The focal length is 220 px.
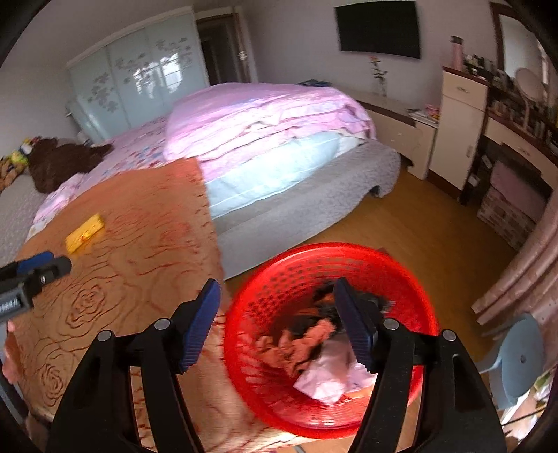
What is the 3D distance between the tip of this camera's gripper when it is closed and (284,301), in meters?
0.138

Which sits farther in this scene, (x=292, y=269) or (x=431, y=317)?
(x=292, y=269)

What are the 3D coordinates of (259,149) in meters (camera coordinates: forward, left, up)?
(0.709, 0.060, 0.279)

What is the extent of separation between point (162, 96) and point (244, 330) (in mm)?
3722

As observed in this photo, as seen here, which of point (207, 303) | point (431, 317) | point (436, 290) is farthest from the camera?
point (436, 290)

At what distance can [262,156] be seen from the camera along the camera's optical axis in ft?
2.355

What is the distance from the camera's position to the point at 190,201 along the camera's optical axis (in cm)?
28.3

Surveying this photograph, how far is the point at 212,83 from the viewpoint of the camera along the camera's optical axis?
3089 millimetres

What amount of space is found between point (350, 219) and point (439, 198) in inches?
25.60

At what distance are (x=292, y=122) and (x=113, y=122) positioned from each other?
11.332 feet

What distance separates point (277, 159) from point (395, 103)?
1.280 metres

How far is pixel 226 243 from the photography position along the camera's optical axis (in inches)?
28.47

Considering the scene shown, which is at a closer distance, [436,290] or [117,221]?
[117,221]

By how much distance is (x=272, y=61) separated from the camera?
8.885 ft

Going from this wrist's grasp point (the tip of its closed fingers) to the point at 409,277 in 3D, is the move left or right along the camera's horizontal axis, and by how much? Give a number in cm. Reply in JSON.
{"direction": "right", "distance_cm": 13.7}

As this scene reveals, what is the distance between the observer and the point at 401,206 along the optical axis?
1021mm

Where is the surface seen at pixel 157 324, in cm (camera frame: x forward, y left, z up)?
(7.1, 4.8, -3.8)

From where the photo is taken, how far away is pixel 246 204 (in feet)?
2.562

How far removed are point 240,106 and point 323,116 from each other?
0.326 metres

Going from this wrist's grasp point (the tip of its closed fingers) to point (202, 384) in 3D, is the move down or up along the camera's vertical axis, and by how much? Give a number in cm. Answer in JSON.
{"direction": "down", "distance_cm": 6.8}

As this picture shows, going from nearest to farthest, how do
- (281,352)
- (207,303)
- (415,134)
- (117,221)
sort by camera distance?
(207,303)
(281,352)
(117,221)
(415,134)

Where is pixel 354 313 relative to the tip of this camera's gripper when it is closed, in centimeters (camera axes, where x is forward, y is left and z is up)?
(-4.7, -3.2, 0.1)

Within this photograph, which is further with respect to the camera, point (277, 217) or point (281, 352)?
point (277, 217)

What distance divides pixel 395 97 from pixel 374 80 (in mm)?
297

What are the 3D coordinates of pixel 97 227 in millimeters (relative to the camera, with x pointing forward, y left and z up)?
(238, 269, 3)

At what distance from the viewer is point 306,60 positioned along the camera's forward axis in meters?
2.069

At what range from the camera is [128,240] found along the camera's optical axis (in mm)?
221
